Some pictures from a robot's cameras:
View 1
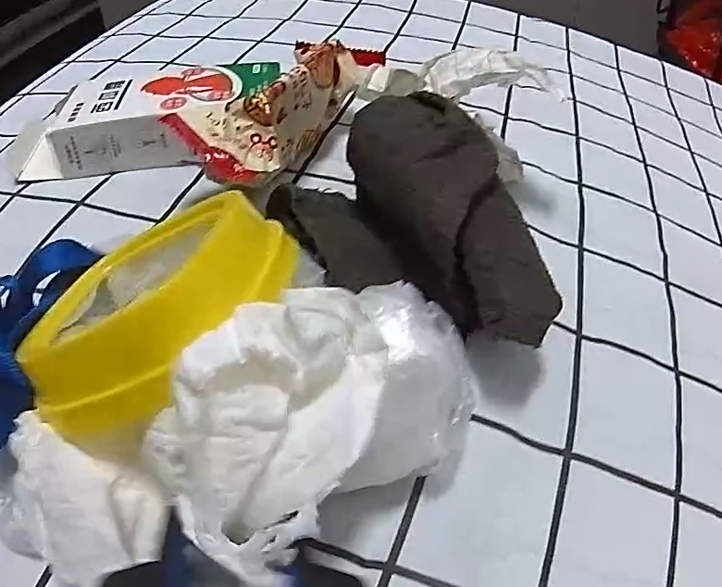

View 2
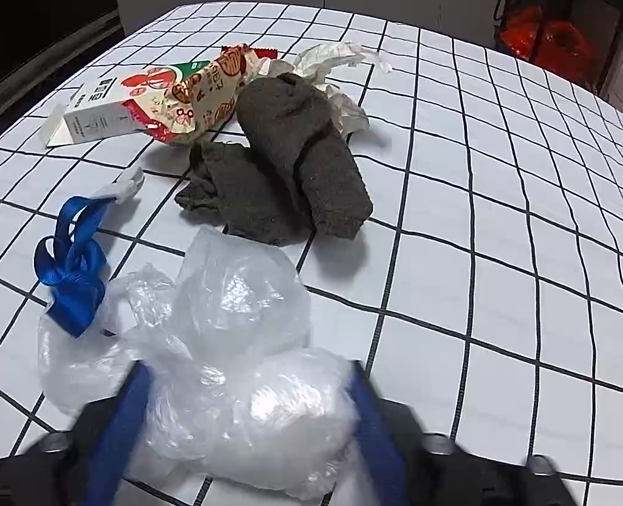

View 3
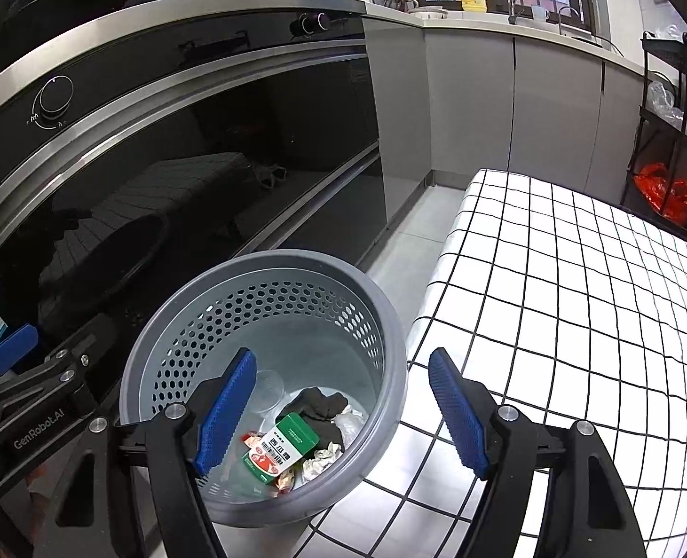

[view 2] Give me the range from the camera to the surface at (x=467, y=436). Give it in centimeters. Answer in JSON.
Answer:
{"answer_cm": 12.0}
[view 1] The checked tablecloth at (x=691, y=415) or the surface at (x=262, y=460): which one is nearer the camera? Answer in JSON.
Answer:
{"answer": "surface at (x=262, y=460)"}
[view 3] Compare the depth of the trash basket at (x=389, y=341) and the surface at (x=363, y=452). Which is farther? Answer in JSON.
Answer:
{"answer": "trash basket at (x=389, y=341)"}
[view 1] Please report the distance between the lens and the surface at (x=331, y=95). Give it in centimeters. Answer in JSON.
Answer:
{"answer_cm": 23.2}
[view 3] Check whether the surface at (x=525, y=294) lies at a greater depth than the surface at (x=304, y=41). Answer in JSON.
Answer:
{"answer": false}
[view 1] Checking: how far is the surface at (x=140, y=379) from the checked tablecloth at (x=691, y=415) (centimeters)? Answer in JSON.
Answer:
{"answer_cm": 16.7}
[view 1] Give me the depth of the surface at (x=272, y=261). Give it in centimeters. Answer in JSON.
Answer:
{"answer_cm": 12.3}
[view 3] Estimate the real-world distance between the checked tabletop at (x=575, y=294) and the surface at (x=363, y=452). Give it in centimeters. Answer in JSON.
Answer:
{"answer_cm": 25.7}
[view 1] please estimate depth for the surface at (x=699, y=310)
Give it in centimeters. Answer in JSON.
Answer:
{"answer_cm": 20.0}
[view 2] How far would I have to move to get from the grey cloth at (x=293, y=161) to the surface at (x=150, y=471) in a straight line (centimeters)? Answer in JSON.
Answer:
{"answer_cm": 12.3}
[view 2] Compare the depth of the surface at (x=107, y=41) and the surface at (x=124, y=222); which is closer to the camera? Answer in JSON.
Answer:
{"answer": "surface at (x=124, y=222)"}
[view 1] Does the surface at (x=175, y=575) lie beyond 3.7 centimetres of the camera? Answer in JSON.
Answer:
{"answer": true}
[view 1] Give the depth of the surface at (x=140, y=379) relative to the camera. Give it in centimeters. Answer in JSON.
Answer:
{"answer_cm": 10.3}
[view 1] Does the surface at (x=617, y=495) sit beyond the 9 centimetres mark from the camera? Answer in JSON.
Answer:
{"answer": true}
